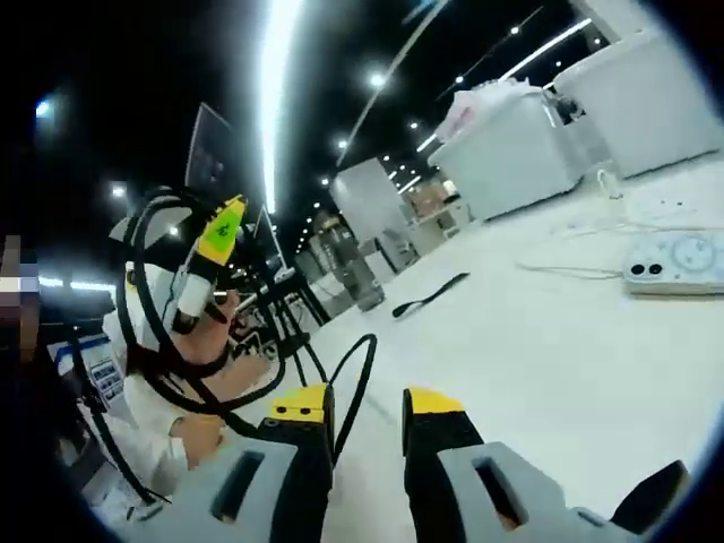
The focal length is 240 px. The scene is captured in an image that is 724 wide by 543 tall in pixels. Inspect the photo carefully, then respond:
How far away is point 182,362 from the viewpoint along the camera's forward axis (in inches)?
6.63

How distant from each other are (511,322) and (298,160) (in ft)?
14.71

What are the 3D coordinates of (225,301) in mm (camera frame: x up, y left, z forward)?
(-31, 158, 218)

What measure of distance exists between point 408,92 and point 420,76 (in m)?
0.41

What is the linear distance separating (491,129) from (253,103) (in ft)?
8.47

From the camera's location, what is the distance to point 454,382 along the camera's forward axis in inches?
6.60

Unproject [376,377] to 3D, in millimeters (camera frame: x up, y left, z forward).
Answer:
(-115, -2, 244)

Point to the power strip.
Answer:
(678,259)

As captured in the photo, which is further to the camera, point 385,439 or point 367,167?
point 367,167

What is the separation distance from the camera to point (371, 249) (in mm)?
3991

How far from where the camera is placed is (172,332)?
15.7 centimetres

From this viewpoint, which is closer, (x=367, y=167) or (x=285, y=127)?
(x=285, y=127)

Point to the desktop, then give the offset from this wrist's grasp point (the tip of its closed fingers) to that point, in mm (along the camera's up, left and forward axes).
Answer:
[543,361], offset (-7, -106, -1)

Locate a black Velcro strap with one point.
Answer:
[430,295]

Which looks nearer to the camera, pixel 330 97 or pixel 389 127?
pixel 330 97

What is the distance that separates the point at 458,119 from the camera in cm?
55.9

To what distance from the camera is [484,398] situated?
133 mm

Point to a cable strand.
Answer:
(370,352)

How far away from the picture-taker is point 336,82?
7.822 feet

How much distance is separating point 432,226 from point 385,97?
92.40 inches

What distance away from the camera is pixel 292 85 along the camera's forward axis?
208.0 cm
